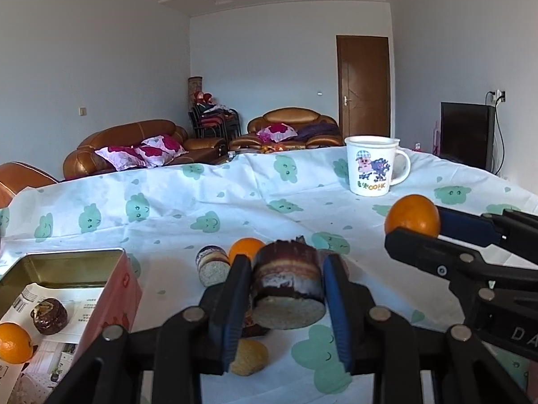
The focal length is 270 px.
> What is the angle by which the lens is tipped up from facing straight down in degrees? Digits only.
69
